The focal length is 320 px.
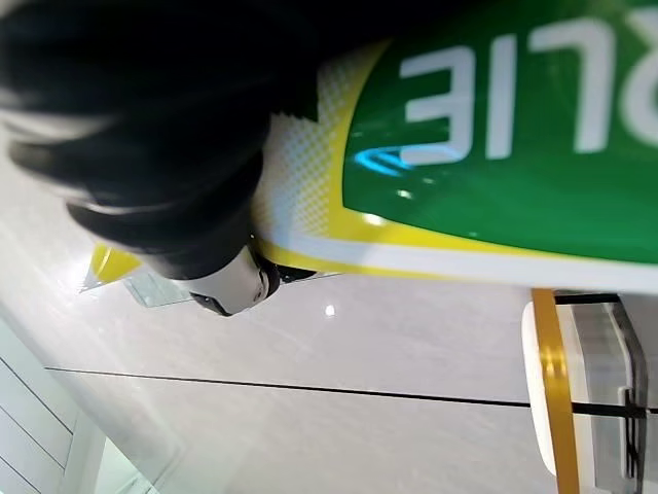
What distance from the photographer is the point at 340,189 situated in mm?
67

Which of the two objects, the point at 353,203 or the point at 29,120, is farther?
the point at 353,203

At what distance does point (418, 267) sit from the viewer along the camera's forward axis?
0.07m

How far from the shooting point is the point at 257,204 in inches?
3.08

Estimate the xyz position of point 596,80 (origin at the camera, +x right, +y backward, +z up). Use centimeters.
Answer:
(3.8, -4.3, 2.5)

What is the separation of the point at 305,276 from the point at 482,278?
0.250ft

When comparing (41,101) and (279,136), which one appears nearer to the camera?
(41,101)

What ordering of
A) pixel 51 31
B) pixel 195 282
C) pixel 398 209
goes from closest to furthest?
pixel 51 31, pixel 398 209, pixel 195 282

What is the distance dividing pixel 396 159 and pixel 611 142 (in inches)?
1.24

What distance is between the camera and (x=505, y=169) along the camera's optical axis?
0.06 m

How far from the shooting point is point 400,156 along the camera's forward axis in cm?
6.1

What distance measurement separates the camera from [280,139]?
6.7 cm

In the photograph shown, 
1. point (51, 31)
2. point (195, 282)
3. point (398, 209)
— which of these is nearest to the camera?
point (51, 31)

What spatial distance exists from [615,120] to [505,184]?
0.053ft

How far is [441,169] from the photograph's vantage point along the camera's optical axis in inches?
2.35

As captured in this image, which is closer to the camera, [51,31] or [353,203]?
[51,31]

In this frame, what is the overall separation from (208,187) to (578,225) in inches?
2.60

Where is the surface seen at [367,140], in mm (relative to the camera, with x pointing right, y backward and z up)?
(10, -60, 23)

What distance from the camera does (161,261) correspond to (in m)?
0.07

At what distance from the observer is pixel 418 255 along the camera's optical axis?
0.215 feet

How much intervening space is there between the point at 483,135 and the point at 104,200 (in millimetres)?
67

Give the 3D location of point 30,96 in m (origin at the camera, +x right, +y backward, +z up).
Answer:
(-0.038, -0.043, 0.022)
